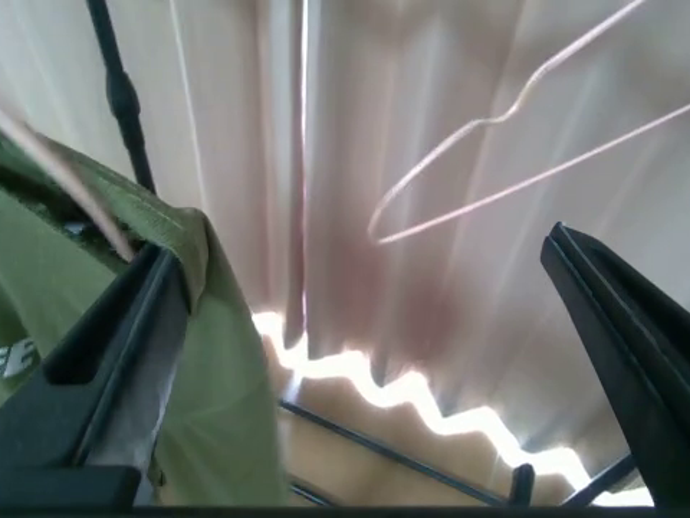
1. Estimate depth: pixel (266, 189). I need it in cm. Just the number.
84.5
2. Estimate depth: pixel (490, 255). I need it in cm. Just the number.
78.7
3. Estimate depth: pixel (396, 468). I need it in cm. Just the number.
103.4
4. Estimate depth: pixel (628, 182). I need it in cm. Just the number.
59.9
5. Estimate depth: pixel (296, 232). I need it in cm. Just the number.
91.5
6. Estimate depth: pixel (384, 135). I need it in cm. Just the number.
68.9
